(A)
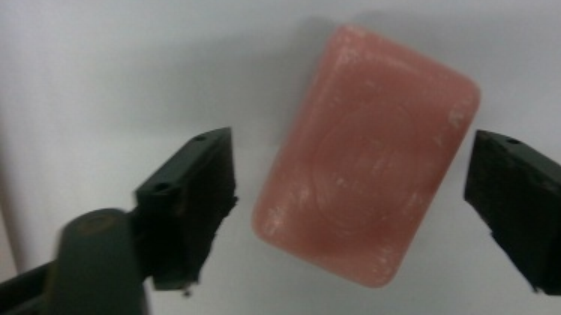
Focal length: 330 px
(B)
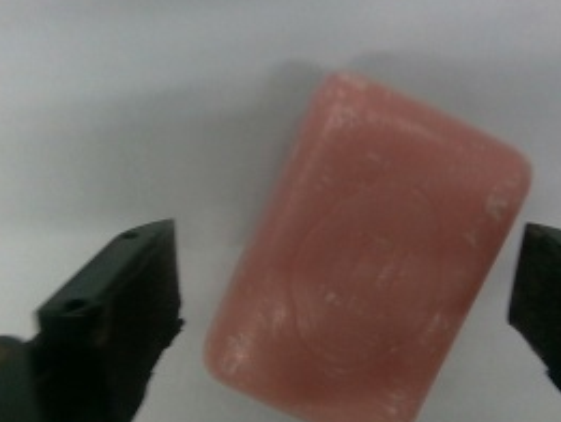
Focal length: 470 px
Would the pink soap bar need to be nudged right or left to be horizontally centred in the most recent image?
left

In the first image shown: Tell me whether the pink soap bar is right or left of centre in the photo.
right

